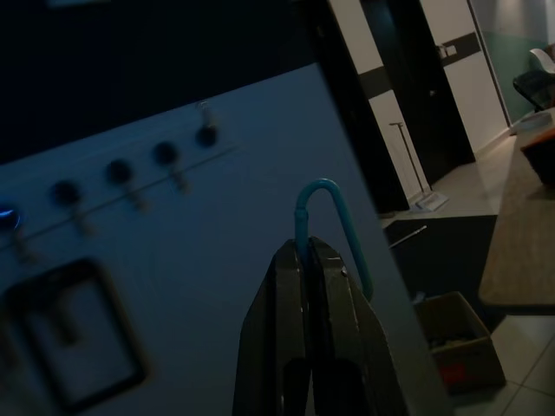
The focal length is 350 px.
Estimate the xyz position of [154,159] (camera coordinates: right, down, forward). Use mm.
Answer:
(-95, -38, 267)

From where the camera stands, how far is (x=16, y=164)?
223 millimetres

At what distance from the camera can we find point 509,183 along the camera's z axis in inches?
27.29

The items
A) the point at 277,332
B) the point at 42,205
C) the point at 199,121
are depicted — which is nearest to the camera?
the point at 277,332

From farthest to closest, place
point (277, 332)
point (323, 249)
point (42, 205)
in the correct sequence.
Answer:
1. point (42, 205)
2. point (323, 249)
3. point (277, 332)

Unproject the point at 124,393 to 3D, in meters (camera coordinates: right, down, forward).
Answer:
(-0.107, 0.128, 0.241)

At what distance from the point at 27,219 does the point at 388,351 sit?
0.241 metres

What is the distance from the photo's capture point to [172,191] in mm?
272

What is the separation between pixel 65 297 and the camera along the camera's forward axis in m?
0.228

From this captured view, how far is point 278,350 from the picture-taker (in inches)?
2.71

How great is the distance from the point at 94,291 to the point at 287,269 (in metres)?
0.202

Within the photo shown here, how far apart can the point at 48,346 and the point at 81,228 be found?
0.077 m

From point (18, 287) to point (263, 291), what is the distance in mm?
208

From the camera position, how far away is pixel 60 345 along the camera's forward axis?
0.224 metres

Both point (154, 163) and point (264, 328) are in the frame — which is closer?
point (264, 328)

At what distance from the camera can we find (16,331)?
0.213 m

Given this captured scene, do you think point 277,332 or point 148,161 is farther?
point 148,161

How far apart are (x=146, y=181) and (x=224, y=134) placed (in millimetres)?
74

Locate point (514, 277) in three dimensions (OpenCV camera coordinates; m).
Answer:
(0.286, 0.084, 0.423)

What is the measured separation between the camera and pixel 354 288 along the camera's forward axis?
3.18 inches

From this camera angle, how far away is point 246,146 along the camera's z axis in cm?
30.3

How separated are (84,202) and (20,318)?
8.1 centimetres

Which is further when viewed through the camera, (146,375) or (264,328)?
(146,375)
